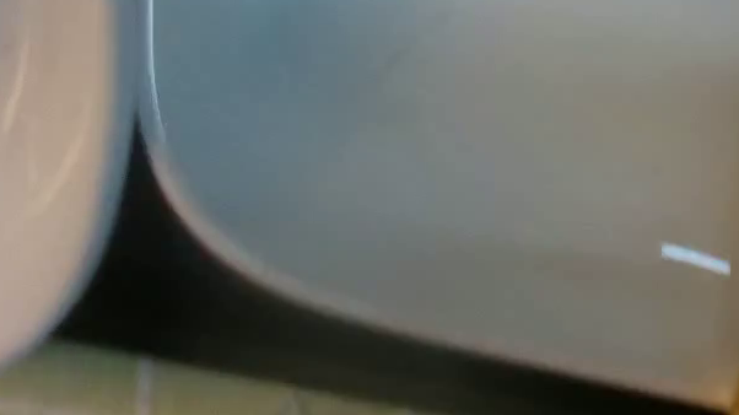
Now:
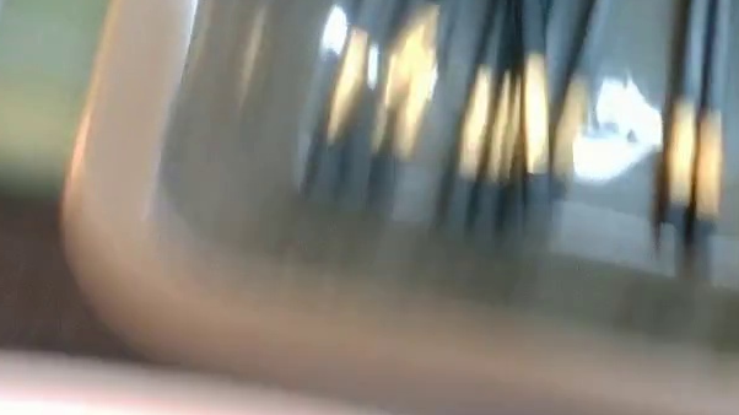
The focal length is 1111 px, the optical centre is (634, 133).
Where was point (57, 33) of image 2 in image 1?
out of view
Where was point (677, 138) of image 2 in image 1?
out of view
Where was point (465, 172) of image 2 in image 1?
out of view
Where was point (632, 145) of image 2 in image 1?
out of view
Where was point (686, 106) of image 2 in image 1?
out of view
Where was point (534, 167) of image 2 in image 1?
out of view
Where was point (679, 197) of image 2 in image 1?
out of view
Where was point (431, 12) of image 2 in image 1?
out of view
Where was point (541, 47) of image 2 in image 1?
out of view
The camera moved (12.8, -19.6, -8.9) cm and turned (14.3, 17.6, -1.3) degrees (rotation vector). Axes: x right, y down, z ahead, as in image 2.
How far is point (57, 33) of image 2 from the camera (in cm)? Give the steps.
In image 1: out of view, so can't triangulate
Estimated depth ≈ 27.6 cm
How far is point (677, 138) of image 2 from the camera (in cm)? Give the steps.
In image 1: out of view, so can't triangulate
Estimated depth ≈ 30.4 cm
